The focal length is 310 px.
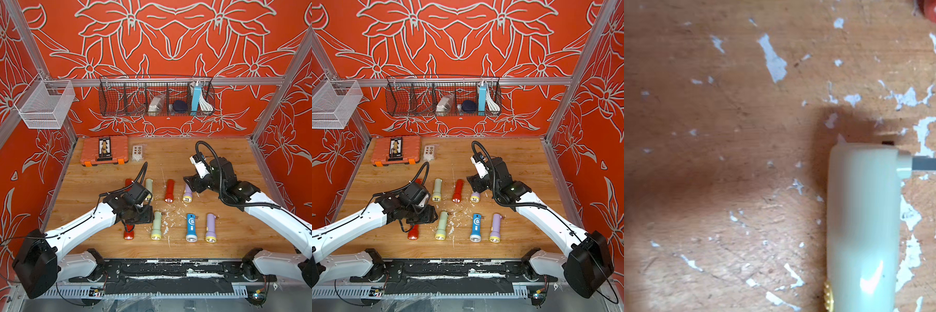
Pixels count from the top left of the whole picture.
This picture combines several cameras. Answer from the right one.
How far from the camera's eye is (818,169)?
0.546ft

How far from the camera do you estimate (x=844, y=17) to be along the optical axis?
0.161 metres

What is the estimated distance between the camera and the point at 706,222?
0.513 ft

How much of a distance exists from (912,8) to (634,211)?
16.7 centimetres

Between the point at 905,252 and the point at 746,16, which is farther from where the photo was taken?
the point at 905,252

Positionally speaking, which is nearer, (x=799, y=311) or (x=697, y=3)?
(x=697, y=3)

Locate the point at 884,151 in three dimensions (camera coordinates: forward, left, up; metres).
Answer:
(0.139, -0.048, 0.002)

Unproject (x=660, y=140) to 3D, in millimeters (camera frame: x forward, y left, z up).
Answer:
(148, 51, 5)

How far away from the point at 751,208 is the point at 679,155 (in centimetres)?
4.1

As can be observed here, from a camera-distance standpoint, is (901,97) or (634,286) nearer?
(634,286)

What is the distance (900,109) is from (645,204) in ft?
0.449

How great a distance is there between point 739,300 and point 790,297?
0.091ft

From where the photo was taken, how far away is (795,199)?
0.542 ft

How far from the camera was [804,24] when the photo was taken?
15.7cm

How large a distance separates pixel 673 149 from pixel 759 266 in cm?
6.9

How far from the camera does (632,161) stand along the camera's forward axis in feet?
0.482

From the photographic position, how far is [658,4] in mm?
143

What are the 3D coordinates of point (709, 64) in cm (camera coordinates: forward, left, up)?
(15.0, 3.0, 3.7)

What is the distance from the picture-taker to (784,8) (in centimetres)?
15.4

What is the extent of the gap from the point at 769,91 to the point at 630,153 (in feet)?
0.216

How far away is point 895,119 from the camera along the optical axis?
6.81 inches
